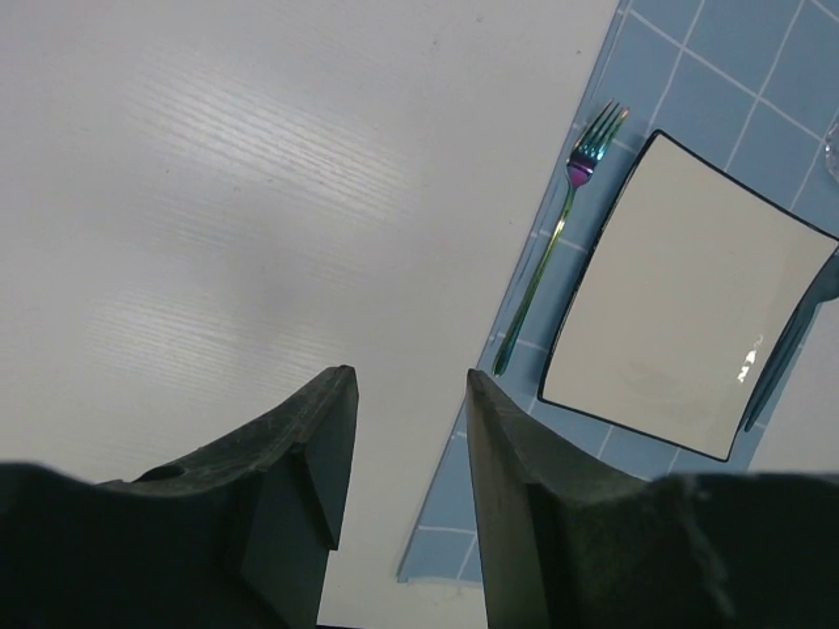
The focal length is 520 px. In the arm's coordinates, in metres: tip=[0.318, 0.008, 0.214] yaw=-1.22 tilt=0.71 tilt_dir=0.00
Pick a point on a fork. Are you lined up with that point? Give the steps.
Fork: at (593, 144)
Going straight down, the gripper lands at: (335, 276)
Gap right in the picture ~ 0.187 m
Gap up in the picture ~ 0.090 m
Picture right, in the arm's axes = (cos(yaw), sin(yaw)) = (cos(-1.22), sin(-1.22)) = (0.344, -0.939)
Picture up, in the arm's axes = (-sin(yaw), cos(yaw)) = (0.939, 0.344)
Move = gap right * picture right + gap up * picture up = 0.187 * (0.344, -0.939) + 0.090 * (0.939, 0.344) = (0.149, -0.145) m
New position = tip + move = (0.318, 0.008) + (0.149, -0.145) = (0.467, -0.137) m
Distance to move = sqrt(0.149**2 + (-0.145)**2) = 0.208 m
Lined up (within 0.02 m)? 0.208 >= 0.02, so no
